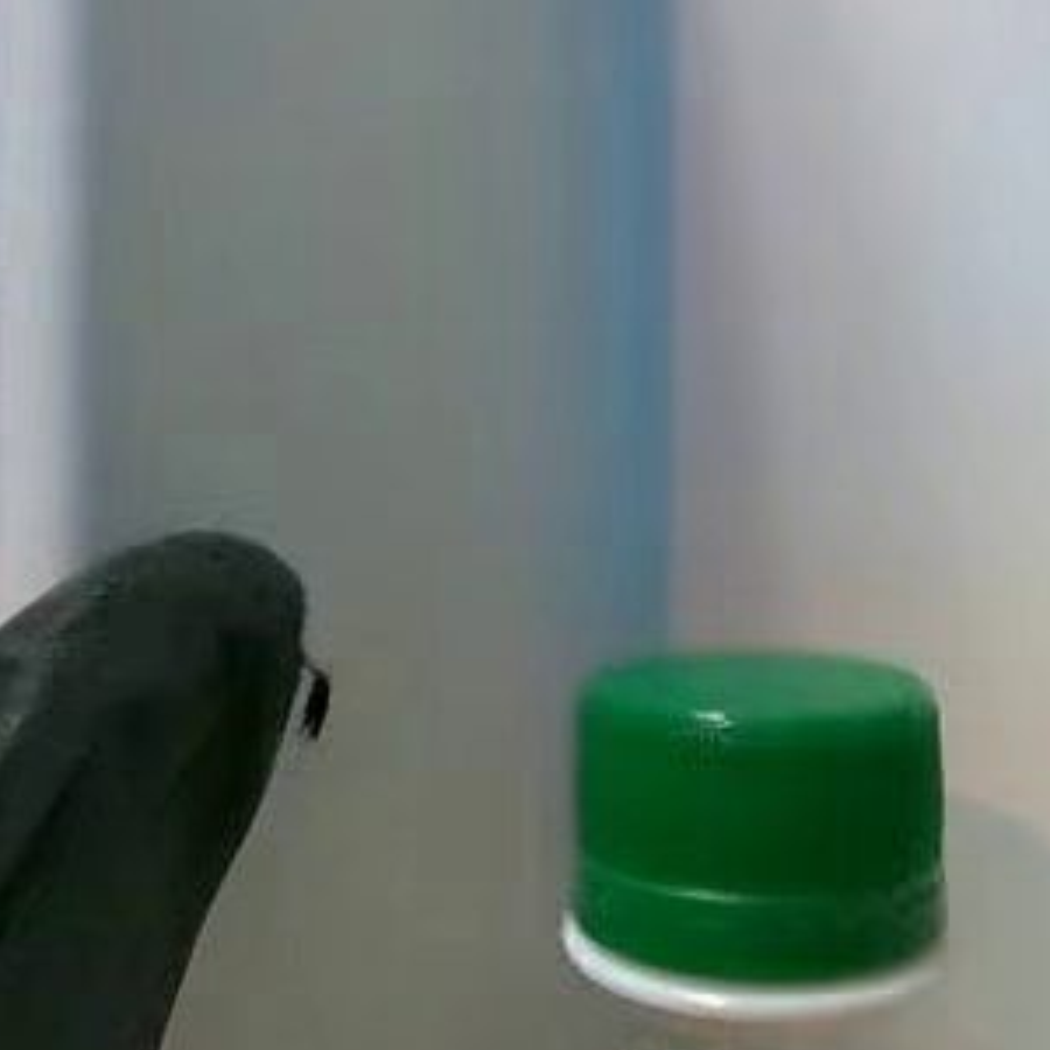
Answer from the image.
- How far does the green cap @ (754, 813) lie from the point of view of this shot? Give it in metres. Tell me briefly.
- Measured from the camera, the green cap @ (754, 813) is 0.089 m away.
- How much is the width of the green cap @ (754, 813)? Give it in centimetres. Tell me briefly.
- The green cap @ (754, 813) has a width of 2.4 cm.
